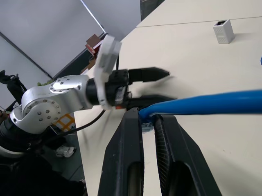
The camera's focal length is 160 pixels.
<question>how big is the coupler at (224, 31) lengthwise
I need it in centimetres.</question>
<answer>Approx. 5 centimetres</answer>
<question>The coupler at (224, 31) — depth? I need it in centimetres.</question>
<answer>Approx. 28 centimetres</answer>
